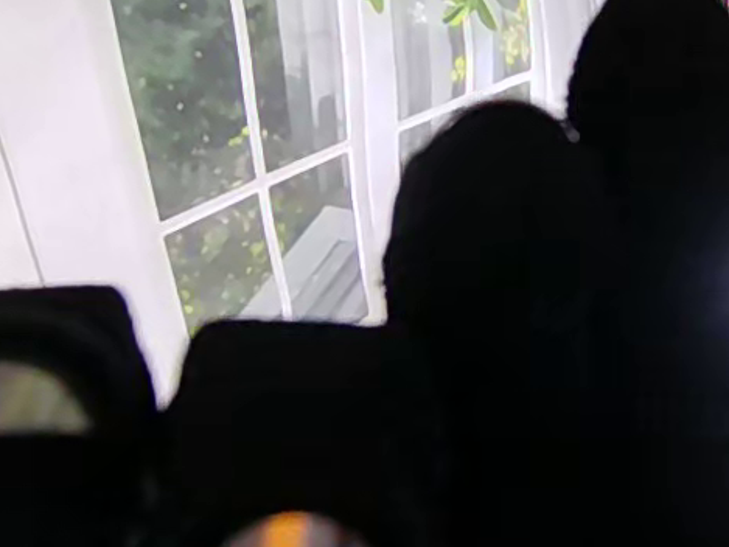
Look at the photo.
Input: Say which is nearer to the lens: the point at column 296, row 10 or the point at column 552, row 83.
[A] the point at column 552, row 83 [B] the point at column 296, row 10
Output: B
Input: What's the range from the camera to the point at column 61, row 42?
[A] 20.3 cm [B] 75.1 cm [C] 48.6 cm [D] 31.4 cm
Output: C
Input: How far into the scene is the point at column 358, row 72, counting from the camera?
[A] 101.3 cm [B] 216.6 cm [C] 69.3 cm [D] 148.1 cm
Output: C
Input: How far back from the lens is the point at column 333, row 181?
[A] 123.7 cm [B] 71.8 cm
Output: B
